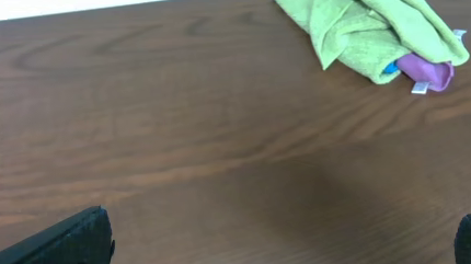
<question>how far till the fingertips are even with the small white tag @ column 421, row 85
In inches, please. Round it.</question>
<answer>15</answer>
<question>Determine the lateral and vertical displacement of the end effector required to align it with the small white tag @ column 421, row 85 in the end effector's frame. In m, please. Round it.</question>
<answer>right by 0.19, down by 0.10</answer>
